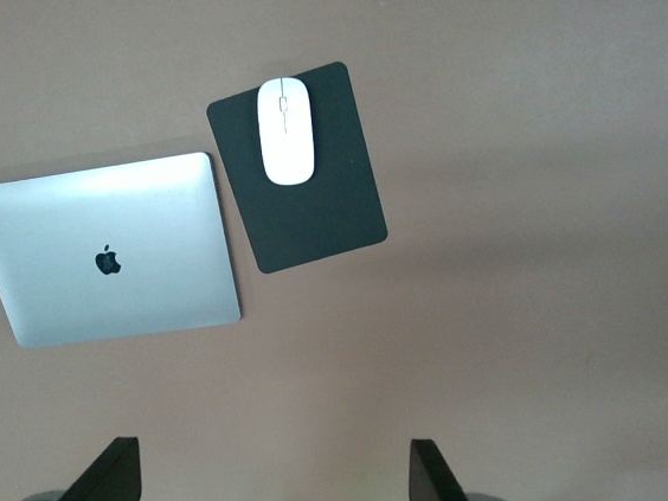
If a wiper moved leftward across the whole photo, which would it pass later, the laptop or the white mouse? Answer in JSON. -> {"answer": "the laptop"}
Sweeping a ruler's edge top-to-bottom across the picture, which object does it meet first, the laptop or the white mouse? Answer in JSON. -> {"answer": "the white mouse"}
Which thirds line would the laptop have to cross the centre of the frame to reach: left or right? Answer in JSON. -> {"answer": "right"}
